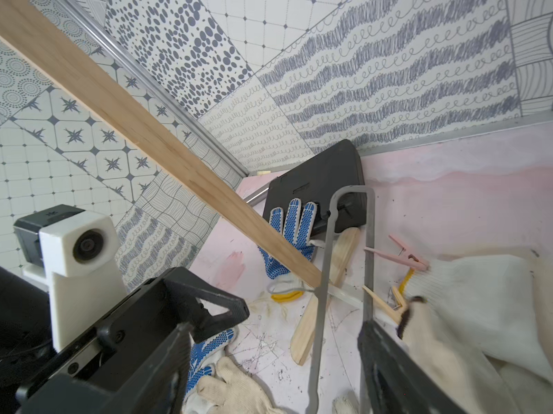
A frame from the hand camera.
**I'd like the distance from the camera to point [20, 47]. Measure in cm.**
13.8 cm.

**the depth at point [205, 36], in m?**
0.523 m.

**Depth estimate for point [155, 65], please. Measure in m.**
0.692 m.

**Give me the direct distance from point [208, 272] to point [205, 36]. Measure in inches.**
22.8 in.

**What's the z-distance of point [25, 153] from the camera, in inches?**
22.9 in.

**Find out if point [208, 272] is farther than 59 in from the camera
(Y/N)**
N.

